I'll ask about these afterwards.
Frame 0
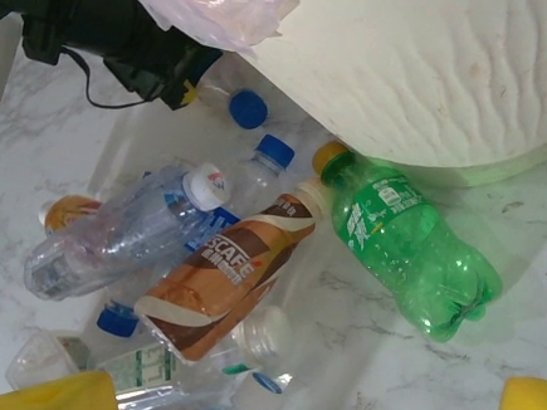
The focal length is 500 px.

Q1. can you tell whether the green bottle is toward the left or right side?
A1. right

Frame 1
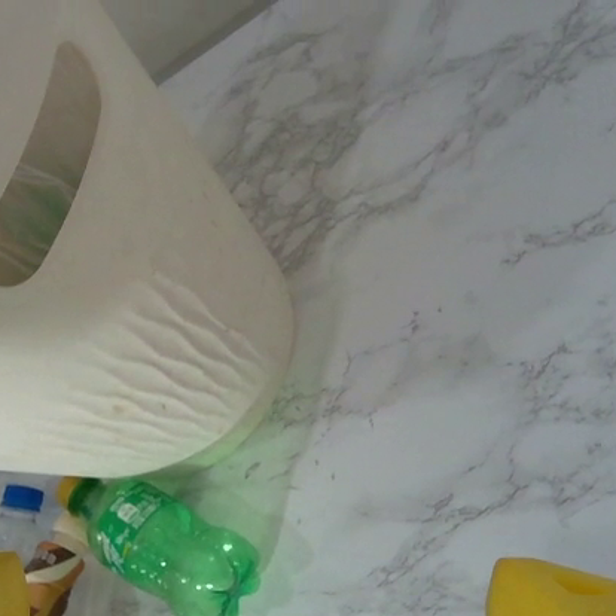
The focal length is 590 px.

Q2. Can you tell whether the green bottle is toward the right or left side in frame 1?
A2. left

